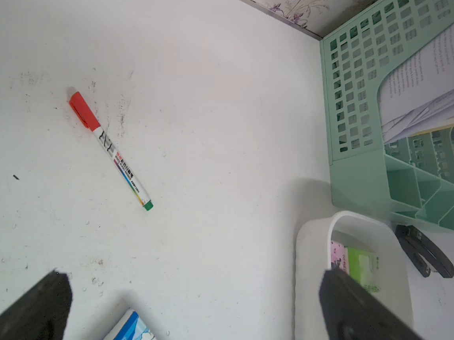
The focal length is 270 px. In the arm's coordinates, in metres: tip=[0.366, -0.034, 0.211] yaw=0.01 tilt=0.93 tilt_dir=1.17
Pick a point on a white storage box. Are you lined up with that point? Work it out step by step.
White storage box: at (311, 338)
Going straight down, the gripper lands at: (100, 254)
Offset right in the picture ≈ 0.248 m
Offset up in the picture ≈ -0.092 m
Picture right, in the arm's axes = (cos(yaw), sin(yaw)) = (cos(0.01), sin(0.01)) = (1.000, 0.010)
Picture up, in the arm's axes = (-sin(yaw), cos(yaw)) = (-0.010, 1.000)
Move = offset right × picture right + offset up × picture up = 0.248 × (1.000, 0.010) + (-0.092) × (-0.010, 1.000) = (0.249, -0.090) m
Target = tip + move = (0.366, -0.034) + (0.249, -0.090) = (0.615, -0.124) m
Length of the move = √(0.249² + (-0.090)²) = 0.265 m
Lined up (within 0.02 m)? 0.265 ≥ 0.02, so no
